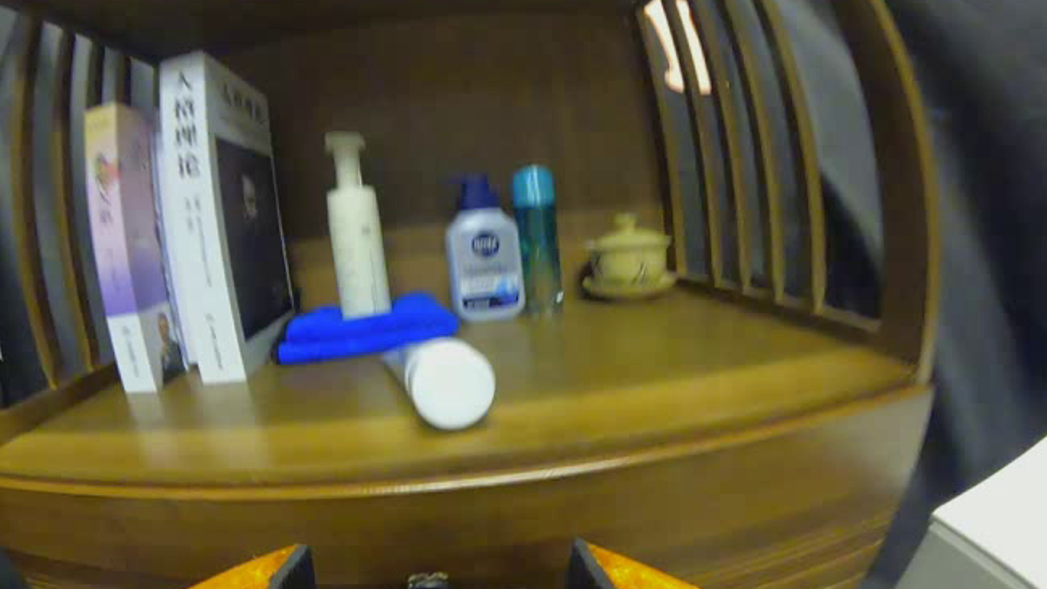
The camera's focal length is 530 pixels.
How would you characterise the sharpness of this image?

Slightly blurry and soft

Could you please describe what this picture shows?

The picture shows a wooden shelf holding upright books, several bottles, a folded blue cloth, a white-capped tube and a small lidded pot, with orange and black gripper tips visible at the bottom edge.

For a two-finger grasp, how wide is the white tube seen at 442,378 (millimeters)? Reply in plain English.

In reality, the white tube seen at 442,378 is 39mm wide.

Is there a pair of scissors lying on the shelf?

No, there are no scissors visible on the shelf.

